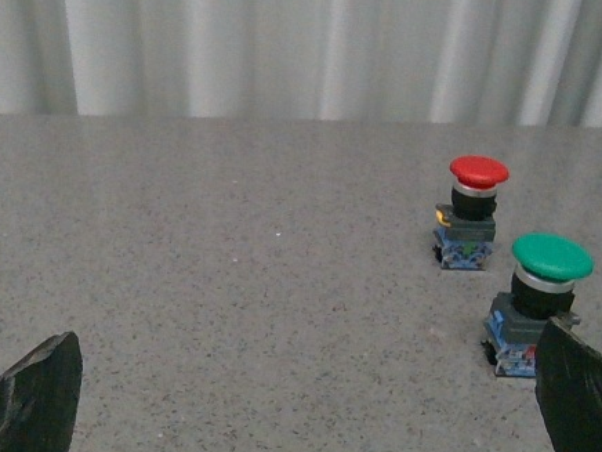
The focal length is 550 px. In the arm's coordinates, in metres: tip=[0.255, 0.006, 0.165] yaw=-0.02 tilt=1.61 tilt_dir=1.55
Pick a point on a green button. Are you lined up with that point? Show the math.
Green button: pixel (535, 296)
Spot straight below the gripper: below the image
Error right in the image ≈ 0.142 m
Error up in the image ≈ 0.154 m
Image right, in the arm's axes = (cos(yaw), sin(yaw)) = (cos(-0.02), sin(-0.02)) = (1.000, -0.020)
Image up, in the arm's axes = (-sin(yaw), cos(yaw)) = (0.020, 1.000)
Move = error right · image right + error up · image up = 0.142 · (1.000, -0.020) + 0.154 · (0.020, 1.000) = (0.145, 0.151) m
New position = tip + move = (0.255, 0.006) + (0.145, 0.151) = (0.400, 0.157) m
Distance to move = √(0.145² + 0.151²) = 0.209 m
Lined up (within 0.02 m)? 0.209 ≥ 0.02, so no
